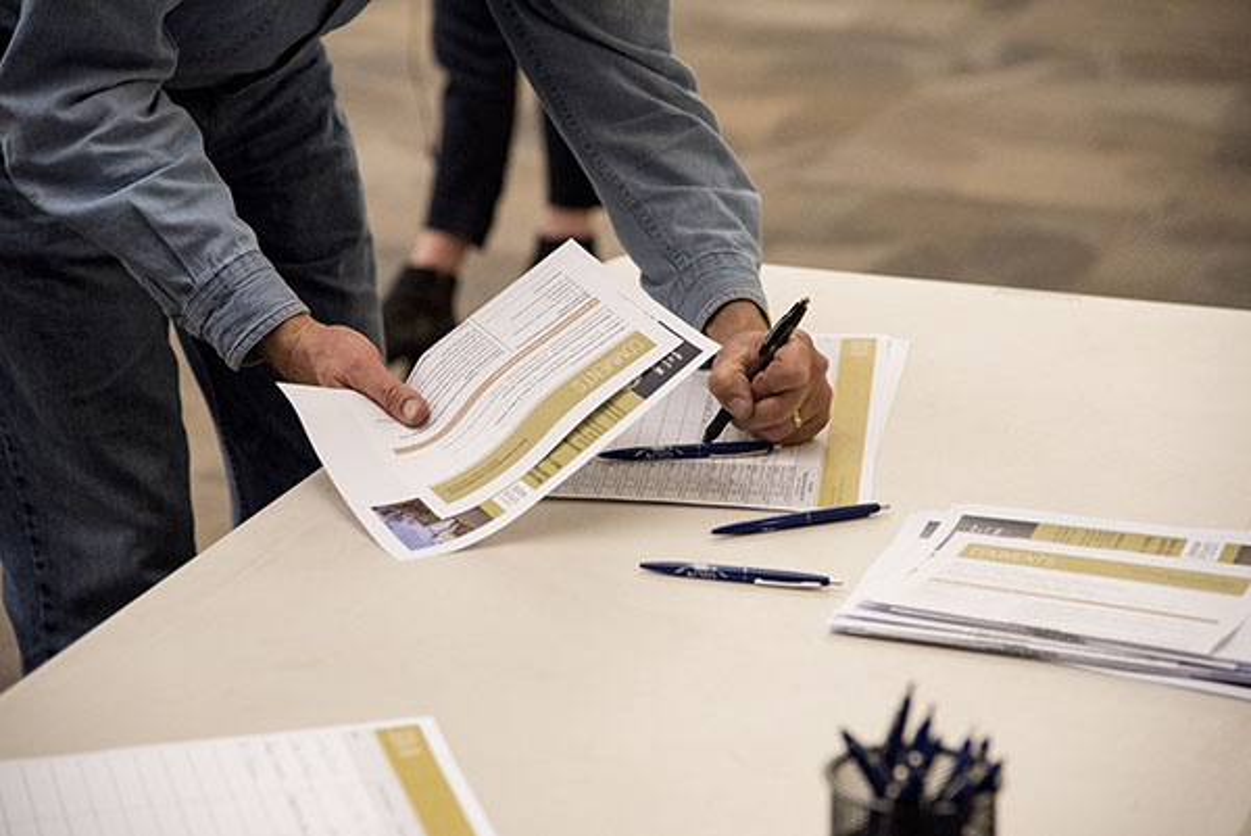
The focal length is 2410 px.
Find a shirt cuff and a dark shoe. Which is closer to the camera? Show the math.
Shirt cuff: at (240, 307), depth ≈ 161.4 cm
Dark shoe: at (418, 313), depth ≈ 319.5 cm
Compare the depths: 161.4 < 319.5
Answer: shirt cuff
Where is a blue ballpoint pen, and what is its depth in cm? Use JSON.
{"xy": [737, 574], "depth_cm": 148.0}
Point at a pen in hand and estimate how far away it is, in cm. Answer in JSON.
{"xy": [762, 359], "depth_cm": 164.1}
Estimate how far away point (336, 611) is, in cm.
145.7
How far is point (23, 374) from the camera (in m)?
1.740
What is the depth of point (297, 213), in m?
1.890
